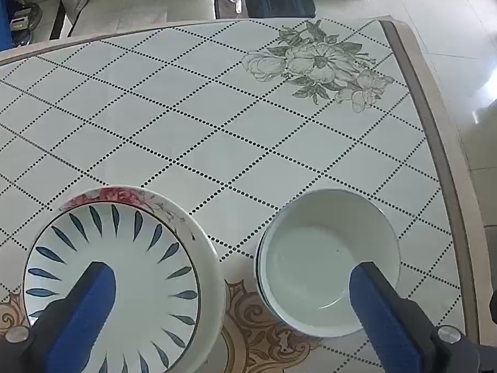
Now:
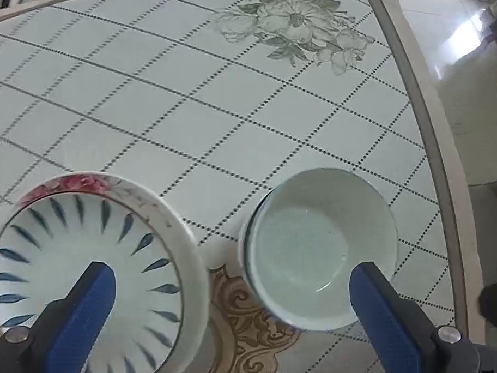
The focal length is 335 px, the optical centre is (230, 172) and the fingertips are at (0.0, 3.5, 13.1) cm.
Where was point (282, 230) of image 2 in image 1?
[296, 248]
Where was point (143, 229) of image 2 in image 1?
[170, 239]
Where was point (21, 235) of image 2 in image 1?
[59, 237]
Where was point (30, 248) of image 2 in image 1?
[66, 250]
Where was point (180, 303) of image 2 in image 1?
[197, 308]
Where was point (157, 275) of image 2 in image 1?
[179, 282]
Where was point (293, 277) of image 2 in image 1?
[304, 292]
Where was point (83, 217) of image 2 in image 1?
[117, 225]
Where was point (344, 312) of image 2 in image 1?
[349, 322]
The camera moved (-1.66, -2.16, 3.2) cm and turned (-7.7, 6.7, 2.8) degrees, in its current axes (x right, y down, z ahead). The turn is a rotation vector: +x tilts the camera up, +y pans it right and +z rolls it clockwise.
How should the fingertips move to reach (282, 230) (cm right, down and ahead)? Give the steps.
Match in image 1: (296, 248)
Lens distortion: small
With the camera's turn undone = (296, 248) rotated by (7.7, -6.7, -2.8) degrees = (257, 199)
Parallax in y = 199 - 230 = -31 px
Pixels from centre = 199 - 172 = 27 px
Depth = (focal length * move down - pixels from centre * move ahead) / parallax = (335 * (-2.16) - 27 * 3.2) / (-31) = (-723.6 - 86.4) / (-31) = -810 / (-31) = 26.1 cm
Right of the camera = (x - centre x) * depth / focal length = (282 - 230) * 26.1 / 335 = 4.1 cm
Down from the camera = (y - centre y) * depth / focal length = (230 - 172) * 26.1 / 335 = 4.5 cm
From the fingertips = (right, down, depth) - fingertips = (4.1, 4.5, 26.1) - (0.0, 3.5, 13.1) = (4.1, 1.0, 13.0) cm
Between the fingers? no
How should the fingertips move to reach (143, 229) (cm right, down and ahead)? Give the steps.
Match in image 1: (170, 239)
Lens distortion: small
With the camera's turn undone = (170, 239) rotated by (7.7, -6.7, -2.8) degrees = (132, 198)
Parallax in y = 198 - 229 = -31 px
Pixels from centre = 198 - 172 = 26 px
Depth = (focal length * move down - pixels from centre * move ahead) / parallax = (335 * (-2.16) - 26 * 3.2) / (-31) = (-723.6 - 83.2) / (-31) = -806.8 / (-31) = 26.0 cm
Right of the camera ≈ -7.0 cm
Down from the camera ≈ 4.6 cm
From the fingertips = (right, down, depth) - fingertips = (-7.0, 4.6, 26.0) - (0.0, 3.5, 13.1) = (-7.0, 1.1, 12.9) cm
Between the fingers? no
